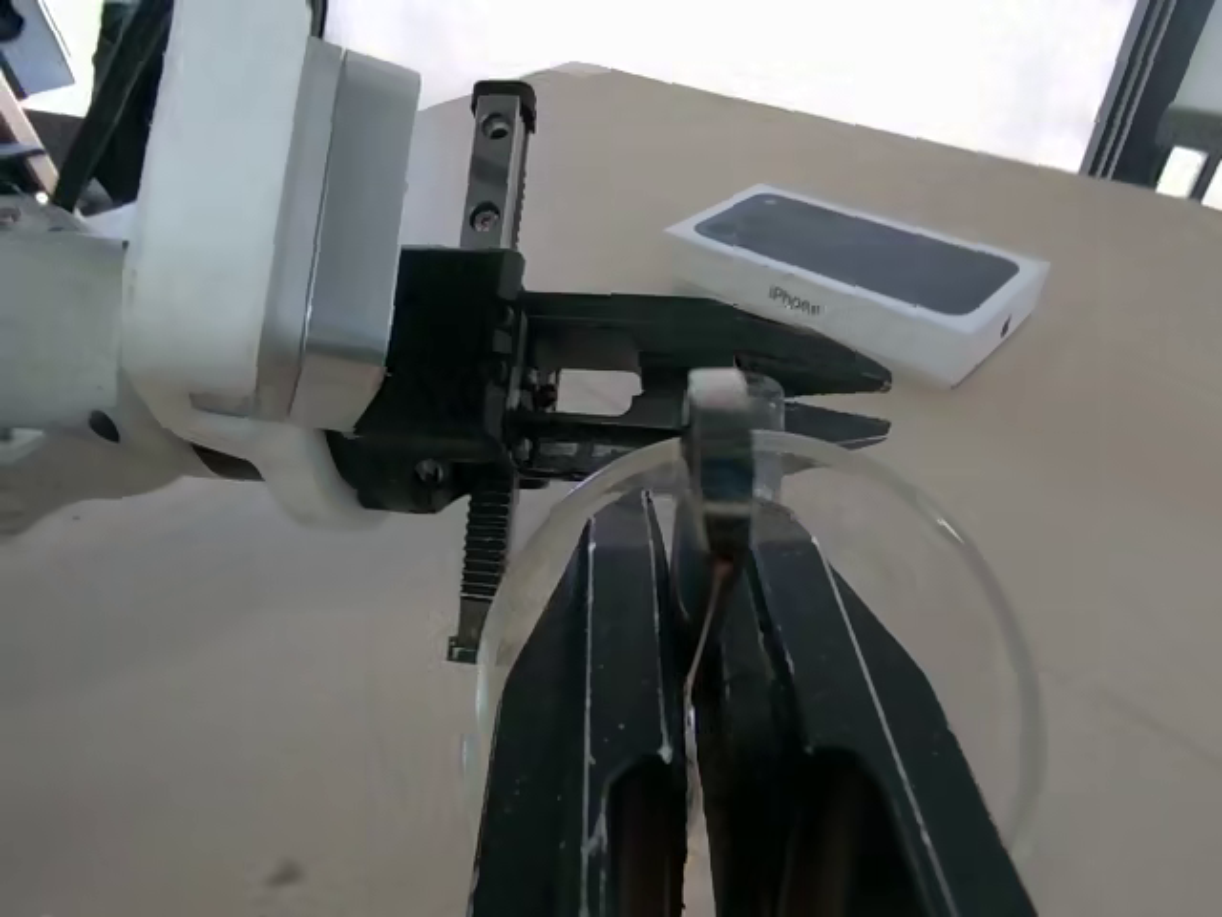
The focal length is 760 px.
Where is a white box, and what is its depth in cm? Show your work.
Position in the image: (913, 297)
Endpoints: (669, 235), (1014, 329)
Size in pixels = √((1014 − 669)² + (329 − 235)²) = 358 px
Actual size ≈ 18.2 cm
Distance = focal length × actual size / size in pixels = 760 × 18.2 / 358 = 38.6 cm
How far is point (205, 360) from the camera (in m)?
0.094
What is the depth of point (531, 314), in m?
0.161
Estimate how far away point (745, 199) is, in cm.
45.1
